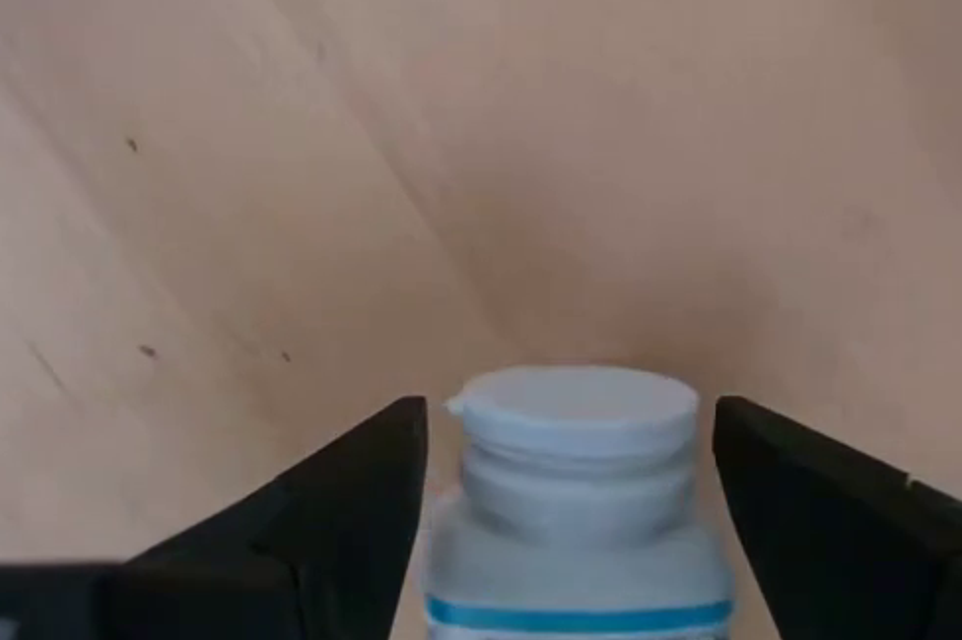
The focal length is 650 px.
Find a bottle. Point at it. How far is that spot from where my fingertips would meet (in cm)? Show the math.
Where the fingertips would meet: pixel (584, 427), depth ≈ 10.9 cm
Bottle: pixel (576, 564), depth ≈ 9.8 cm
Forward = object depth - fingertip depth = 9.8 - 10.9 = -1.1 cm
Right of the fingertips ≈ -0.2 cm
Down from the fingertips ≈ 1.9 cm
Distance = √(forward² + right² + down²) = √((-1.1)² + (-0.2)² + 1.9²) = 2.2 cm
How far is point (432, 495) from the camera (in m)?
0.128
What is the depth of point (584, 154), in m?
0.122
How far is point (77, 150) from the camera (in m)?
0.116
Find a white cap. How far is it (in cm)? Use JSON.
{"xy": [558, 412], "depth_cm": 10.3}
